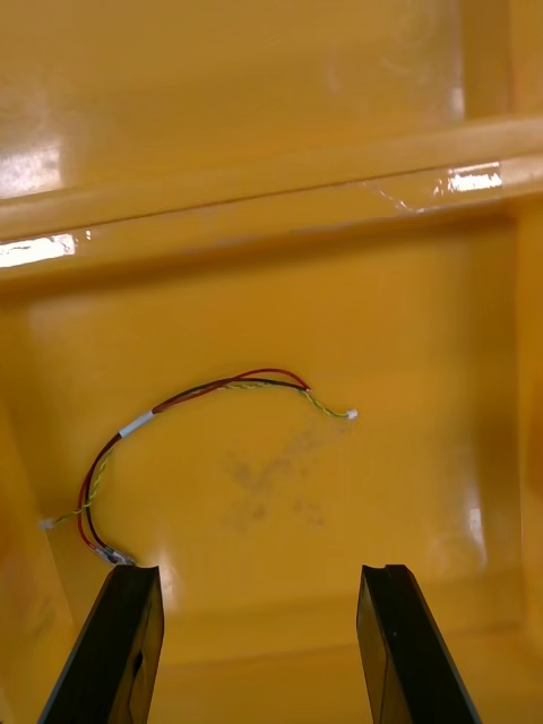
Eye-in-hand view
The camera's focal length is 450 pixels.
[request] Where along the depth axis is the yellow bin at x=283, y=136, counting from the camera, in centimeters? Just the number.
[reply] 22.9
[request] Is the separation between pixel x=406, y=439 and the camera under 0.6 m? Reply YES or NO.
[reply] YES.
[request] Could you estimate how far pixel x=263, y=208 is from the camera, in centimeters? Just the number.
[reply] 17.7
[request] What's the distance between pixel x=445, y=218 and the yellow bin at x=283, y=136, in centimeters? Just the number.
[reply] 9.6
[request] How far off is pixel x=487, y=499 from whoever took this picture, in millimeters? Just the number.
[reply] 277
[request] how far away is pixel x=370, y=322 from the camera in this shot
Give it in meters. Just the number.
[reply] 0.251
